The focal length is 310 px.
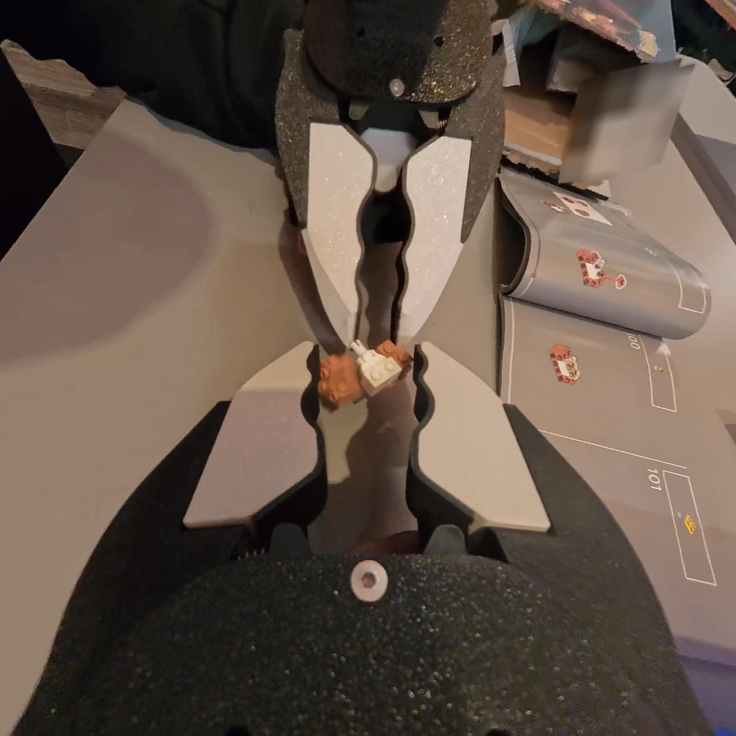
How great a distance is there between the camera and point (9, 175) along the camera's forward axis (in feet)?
0.594

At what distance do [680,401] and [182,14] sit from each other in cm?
40.7

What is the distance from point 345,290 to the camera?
13.5cm

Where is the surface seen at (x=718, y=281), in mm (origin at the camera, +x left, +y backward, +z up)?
(-314, -276, 78)

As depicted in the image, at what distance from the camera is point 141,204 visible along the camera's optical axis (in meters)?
0.201

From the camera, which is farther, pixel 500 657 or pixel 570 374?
pixel 570 374

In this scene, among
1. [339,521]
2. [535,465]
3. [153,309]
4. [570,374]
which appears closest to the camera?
[535,465]

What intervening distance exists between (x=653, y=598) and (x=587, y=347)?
0.630ft

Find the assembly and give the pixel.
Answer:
[378,372]

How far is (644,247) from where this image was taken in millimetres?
222

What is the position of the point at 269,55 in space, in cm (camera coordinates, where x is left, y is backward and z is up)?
(6.2, -19.6, 19.8)

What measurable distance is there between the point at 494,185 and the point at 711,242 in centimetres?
22.5

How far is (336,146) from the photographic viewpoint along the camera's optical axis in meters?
0.126

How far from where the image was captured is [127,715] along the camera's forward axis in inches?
1.46

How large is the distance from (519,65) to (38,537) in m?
0.605

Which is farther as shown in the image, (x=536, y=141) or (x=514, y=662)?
(x=536, y=141)

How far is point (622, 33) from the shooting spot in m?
0.278

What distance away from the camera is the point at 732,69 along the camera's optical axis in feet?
4.838

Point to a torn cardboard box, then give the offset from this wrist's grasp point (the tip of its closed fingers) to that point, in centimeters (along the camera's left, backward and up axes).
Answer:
[529,127], offset (-17.3, -18.5, 24.7)
